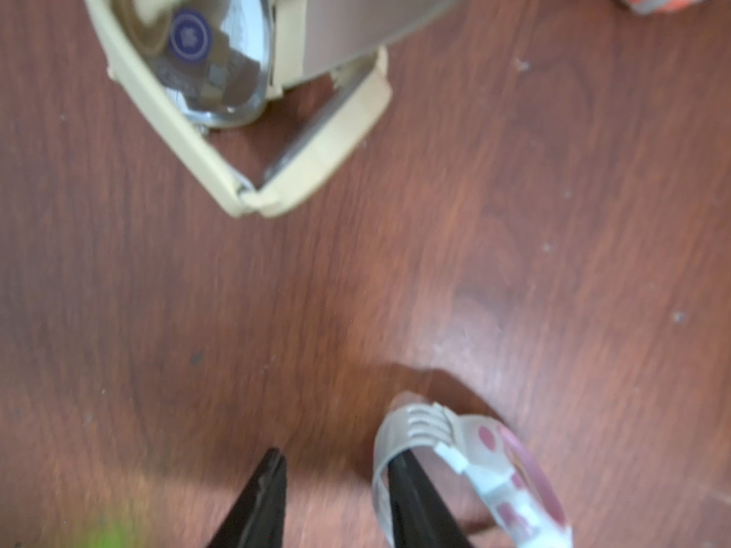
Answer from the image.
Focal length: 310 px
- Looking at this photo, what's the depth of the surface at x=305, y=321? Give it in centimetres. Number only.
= 9.1
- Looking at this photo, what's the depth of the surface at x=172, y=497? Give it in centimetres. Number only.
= 10.0
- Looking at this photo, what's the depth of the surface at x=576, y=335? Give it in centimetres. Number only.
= 9.9
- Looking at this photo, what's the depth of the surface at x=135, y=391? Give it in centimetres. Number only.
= 9.3
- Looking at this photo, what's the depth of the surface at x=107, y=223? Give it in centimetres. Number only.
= 8.0
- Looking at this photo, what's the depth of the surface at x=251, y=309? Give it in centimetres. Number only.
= 9.0
